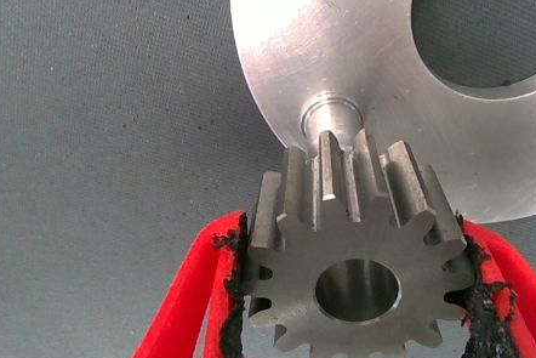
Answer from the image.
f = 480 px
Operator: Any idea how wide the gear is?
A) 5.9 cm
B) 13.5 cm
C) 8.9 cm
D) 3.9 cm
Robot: D) 3.9 cm
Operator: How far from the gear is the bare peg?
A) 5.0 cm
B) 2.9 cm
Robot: A) 5.0 cm
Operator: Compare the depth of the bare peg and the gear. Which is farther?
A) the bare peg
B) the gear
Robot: A) the bare peg
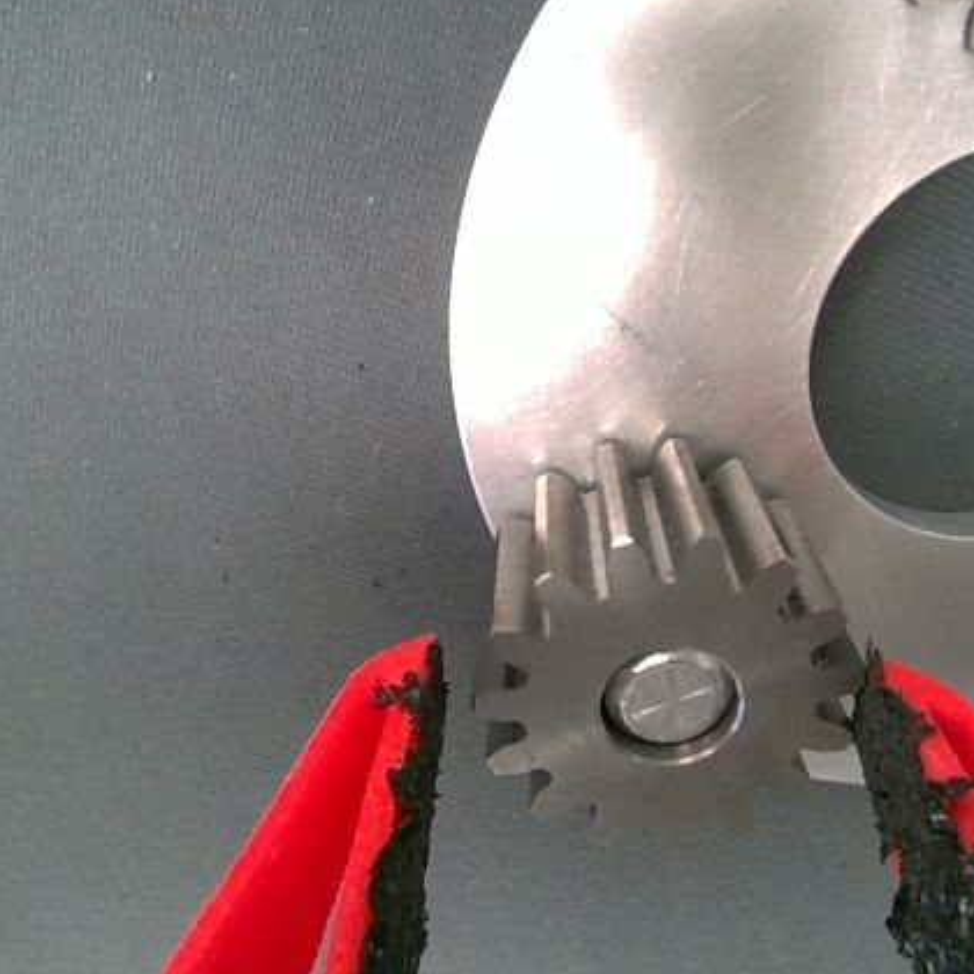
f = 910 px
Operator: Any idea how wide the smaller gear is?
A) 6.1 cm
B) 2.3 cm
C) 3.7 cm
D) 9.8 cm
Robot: C) 3.7 cm
